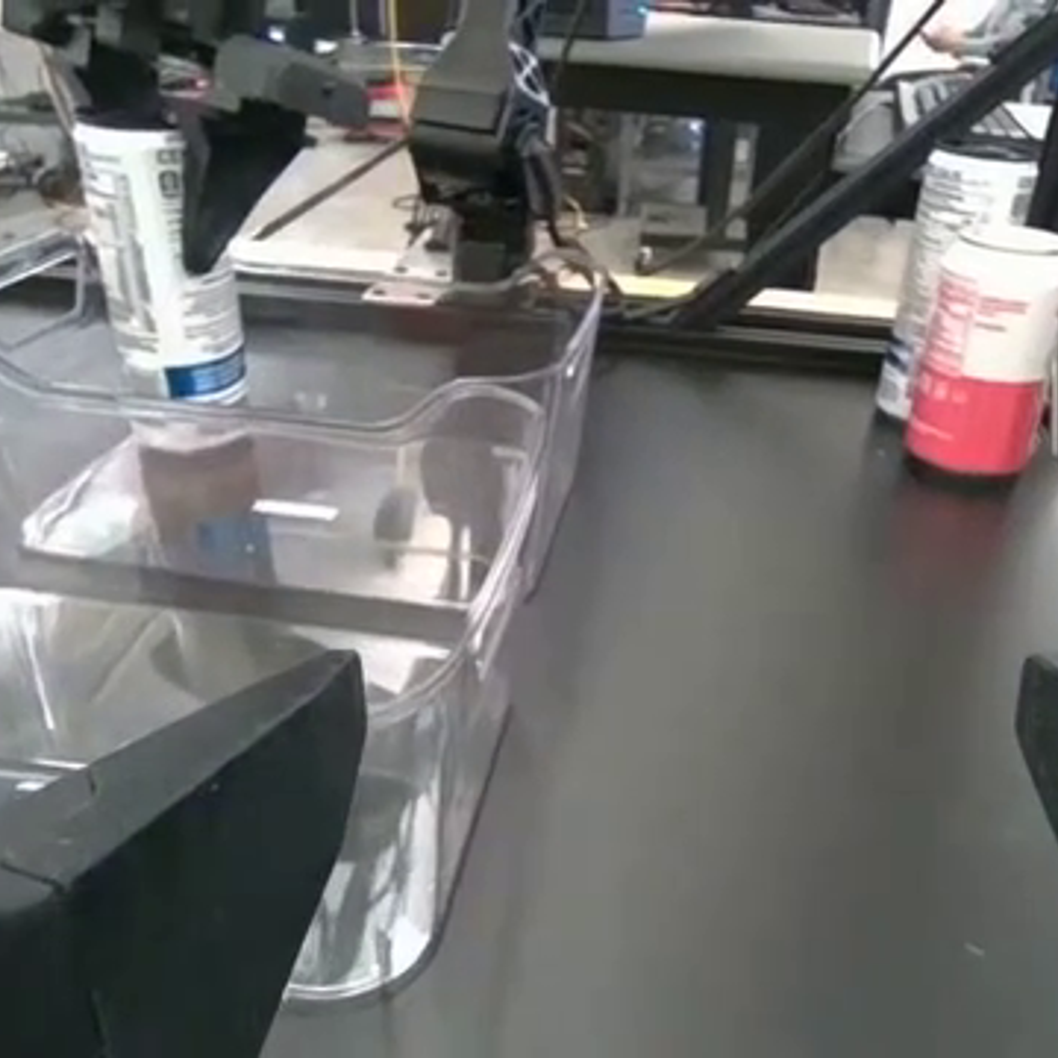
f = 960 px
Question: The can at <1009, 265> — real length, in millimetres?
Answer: Best guess, 126 mm.

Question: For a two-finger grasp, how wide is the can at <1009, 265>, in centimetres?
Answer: It measures about 6.1 cm.

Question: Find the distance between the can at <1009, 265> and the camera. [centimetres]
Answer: 46.5 cm.

